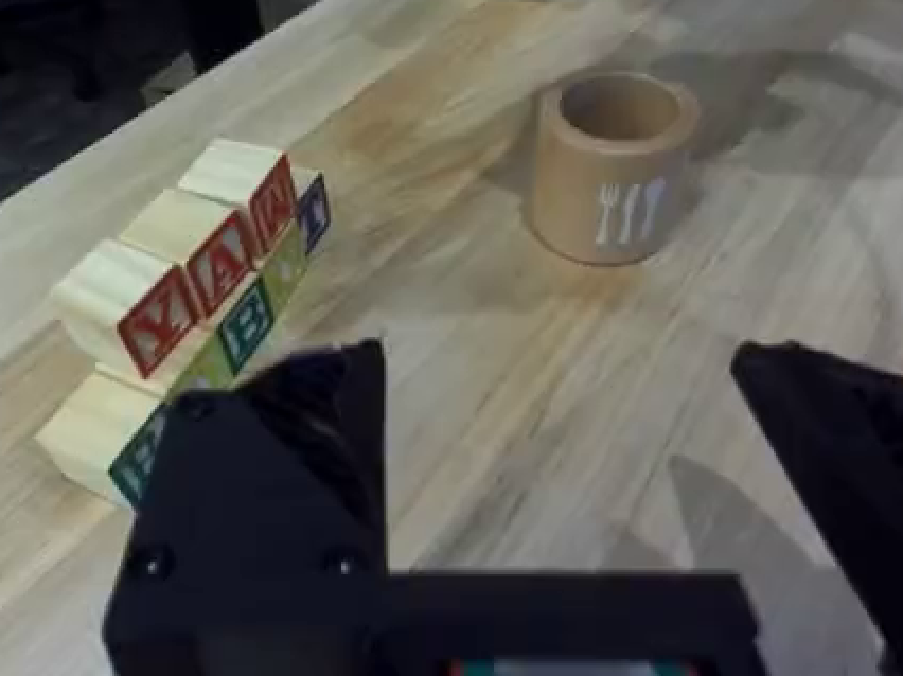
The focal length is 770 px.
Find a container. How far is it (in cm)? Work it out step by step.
Pixel: (611, 166)
Endpoints: (601, 266), (624, 72)
Size in the image = √((624 − 601)² + (266 − 72)²) = 195 px
Actual size ≈ 7.7 cm
Distance = focal length × actual size ÷ size in the image = 770 × 7.7 ÷ 195 = 30.4 cm
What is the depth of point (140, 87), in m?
2.063
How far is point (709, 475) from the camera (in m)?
0.253
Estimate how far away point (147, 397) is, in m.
0.255
